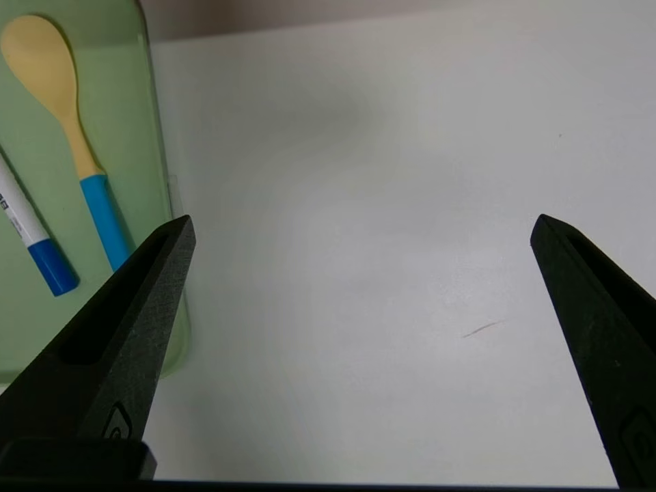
farther item, point (510,138) vs point (311,437):
point (311,437)
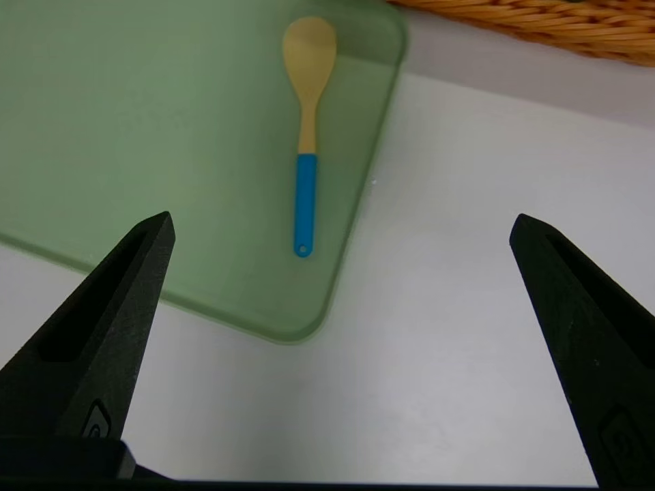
farther item, point (652,215) vs point (58,23):
point (58,23)
